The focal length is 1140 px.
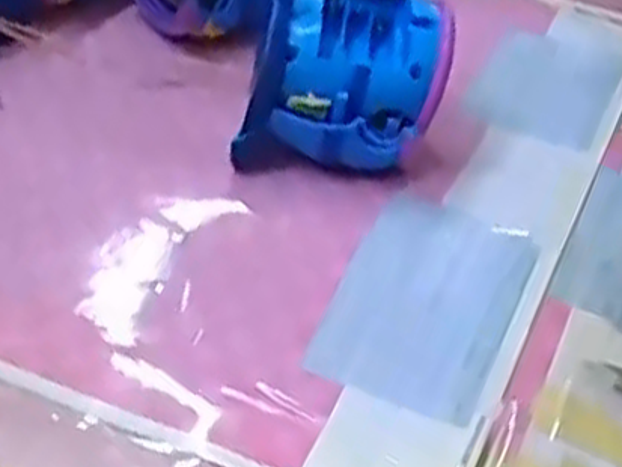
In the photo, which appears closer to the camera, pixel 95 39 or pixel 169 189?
pixel 169 189

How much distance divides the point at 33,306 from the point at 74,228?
42 millimetres

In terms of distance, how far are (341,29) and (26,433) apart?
231 millimetres

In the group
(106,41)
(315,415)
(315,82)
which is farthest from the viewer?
(106,41)

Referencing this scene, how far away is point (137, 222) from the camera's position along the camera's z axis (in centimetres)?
47.8

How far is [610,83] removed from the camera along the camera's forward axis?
628 millimetres

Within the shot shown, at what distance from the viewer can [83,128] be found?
1.698 feet

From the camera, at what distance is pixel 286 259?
0.464 meters

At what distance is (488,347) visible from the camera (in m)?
0.441

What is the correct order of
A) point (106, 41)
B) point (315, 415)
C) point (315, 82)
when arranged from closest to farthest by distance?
point (315, 415) < point (315, 82) < point (106, 41)

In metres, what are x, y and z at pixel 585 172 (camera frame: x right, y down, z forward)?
(0.125, -0.028, 0.521)

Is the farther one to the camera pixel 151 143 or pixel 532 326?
pixel 151 143

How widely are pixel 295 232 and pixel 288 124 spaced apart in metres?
0.052

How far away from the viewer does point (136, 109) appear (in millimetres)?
528

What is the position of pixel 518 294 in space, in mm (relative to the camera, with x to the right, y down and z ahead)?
(84, 25, 457)

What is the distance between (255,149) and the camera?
0.499 metres

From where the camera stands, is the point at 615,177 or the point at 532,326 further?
the point at 615,177

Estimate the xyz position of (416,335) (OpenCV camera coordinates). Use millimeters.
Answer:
(42, 40, 451)

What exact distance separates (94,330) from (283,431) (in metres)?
0.086

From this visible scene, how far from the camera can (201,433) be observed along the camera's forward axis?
0.420 m

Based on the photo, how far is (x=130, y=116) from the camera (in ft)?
1.712

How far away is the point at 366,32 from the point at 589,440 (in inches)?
8.27

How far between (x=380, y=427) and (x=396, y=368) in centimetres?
3.1
